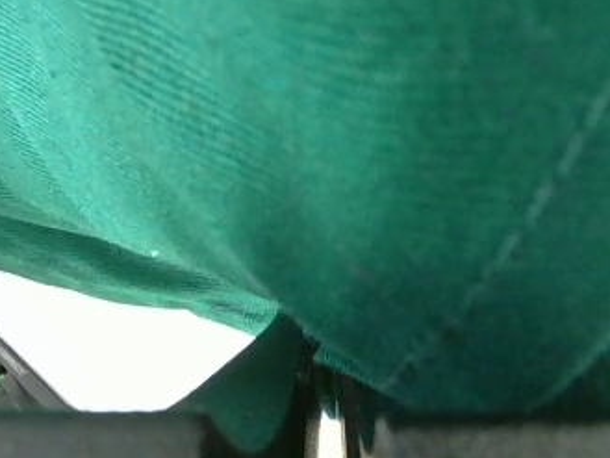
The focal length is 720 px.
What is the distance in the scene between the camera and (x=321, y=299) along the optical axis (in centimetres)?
8.8

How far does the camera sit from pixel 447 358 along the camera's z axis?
8.2cm

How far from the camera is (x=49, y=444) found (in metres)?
0.035

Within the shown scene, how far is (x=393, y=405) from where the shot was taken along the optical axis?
84 millimetres

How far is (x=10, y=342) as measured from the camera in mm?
466

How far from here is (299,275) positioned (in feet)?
0.290

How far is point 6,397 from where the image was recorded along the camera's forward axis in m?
0.455

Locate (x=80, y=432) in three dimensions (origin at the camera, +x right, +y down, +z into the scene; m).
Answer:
(-0.011, 0.010, 0.035)

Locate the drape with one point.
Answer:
[364, 28]

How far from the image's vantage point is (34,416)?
0.036 meters
